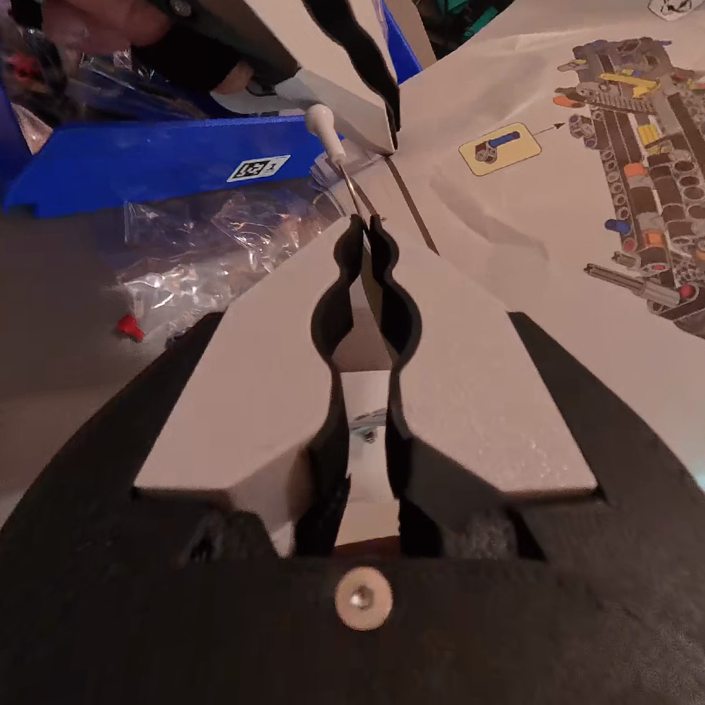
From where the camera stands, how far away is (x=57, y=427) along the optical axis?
252mm

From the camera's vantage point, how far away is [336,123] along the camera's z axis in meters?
0.166

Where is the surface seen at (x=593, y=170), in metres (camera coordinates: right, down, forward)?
(0.079, -0.060, 0.147)

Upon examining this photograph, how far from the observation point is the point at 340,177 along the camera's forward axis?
166mm

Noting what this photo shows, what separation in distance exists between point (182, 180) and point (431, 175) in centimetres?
19.3

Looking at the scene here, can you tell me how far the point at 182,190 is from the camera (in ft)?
1.004

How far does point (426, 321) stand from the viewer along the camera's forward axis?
0.304 feet

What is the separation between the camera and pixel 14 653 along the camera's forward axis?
0.056 metres

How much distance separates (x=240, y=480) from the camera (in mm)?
69

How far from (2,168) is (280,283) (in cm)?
20.1

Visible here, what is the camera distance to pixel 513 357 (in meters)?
0.085

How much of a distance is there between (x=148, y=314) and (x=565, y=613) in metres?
0.277

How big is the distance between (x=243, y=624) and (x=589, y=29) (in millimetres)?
211

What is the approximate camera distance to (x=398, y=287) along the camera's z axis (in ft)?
0.331

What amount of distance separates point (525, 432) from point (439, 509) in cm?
1.8

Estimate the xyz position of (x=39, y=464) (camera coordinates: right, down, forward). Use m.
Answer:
(-0.147, 0.049, 0.245)

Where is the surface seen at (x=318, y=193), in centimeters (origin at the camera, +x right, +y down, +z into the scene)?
(-2.9, -13.9, 39.5)
